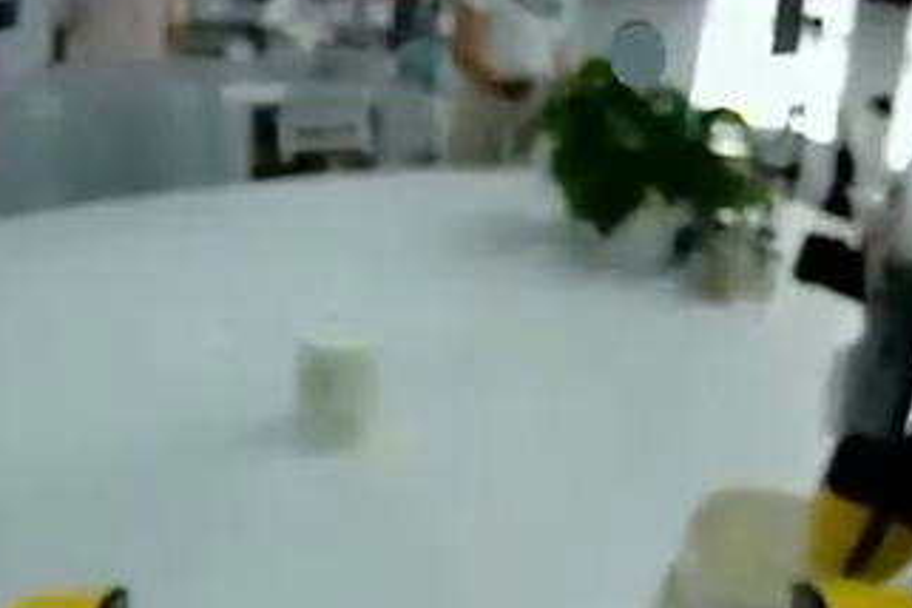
Question: Any idea how wide the white paper cup @ (x=336, y=367) is? No need to be exact.
Answer: It measures about 6 cm.

Question: Depth reading at the white paper cup @ (x=336, y=367)? No need to be exact.
Answer: The depth is 41 cm.

